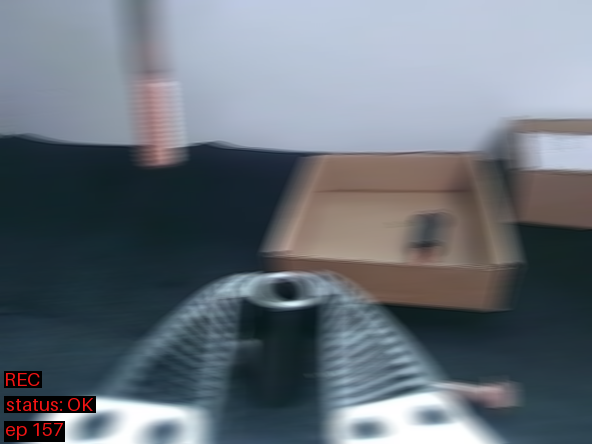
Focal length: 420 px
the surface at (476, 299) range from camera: 27.4 centimeters
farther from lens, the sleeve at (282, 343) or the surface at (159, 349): the sleeve at (282, 343)
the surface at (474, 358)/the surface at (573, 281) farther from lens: the surface at (573, 281)
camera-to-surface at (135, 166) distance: 53.6 centimeters
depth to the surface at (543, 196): 32.8 centimeters
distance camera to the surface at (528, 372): 24.2 centimeters
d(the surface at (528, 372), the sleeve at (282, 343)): 19.2 centimeters
